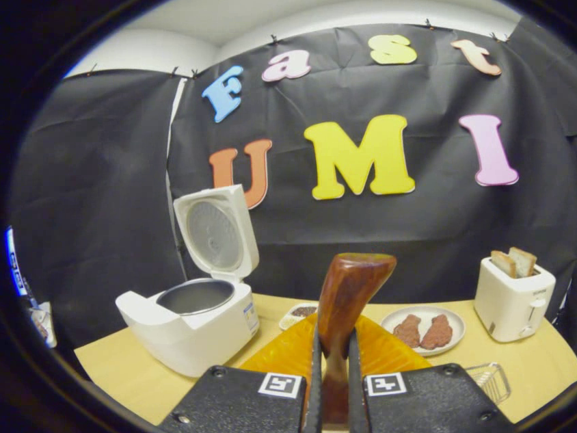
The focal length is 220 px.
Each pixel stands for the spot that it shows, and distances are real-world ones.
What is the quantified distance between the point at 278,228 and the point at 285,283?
0.783 ft

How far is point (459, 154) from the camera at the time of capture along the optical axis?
20.41 inches

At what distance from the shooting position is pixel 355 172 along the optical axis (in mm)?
678

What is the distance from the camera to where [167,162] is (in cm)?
99.9

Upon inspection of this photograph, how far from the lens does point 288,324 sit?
0.50m

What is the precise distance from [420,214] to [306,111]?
0.56m

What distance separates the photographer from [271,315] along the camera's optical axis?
585 mm

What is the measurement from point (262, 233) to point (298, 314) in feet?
1.26

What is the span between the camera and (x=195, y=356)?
0.882 feet

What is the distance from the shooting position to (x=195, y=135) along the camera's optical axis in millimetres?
947

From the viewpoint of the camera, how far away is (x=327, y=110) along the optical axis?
690 millimetres

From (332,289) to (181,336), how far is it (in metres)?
0.30

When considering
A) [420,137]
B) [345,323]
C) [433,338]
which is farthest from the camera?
[420,137]

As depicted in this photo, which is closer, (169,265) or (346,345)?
(346,345)

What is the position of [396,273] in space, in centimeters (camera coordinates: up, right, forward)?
(-21.3, 34.8, 63.8)

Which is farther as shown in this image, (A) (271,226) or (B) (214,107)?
(B) (214,107)

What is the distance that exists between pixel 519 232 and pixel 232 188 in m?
0.89

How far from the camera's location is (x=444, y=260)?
0.57 m

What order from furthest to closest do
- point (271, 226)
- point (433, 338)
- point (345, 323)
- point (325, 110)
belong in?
point (271, 226) → point (325, 110) → point (433, 338) → point (345, 323)

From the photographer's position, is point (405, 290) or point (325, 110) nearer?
point (405, 290)

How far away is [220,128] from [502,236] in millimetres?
1215

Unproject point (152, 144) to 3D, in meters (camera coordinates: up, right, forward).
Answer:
(0.413, -0.711, 0.905)

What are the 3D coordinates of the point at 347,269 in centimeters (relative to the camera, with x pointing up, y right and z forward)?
(-2.5, 2.4, 8.8)
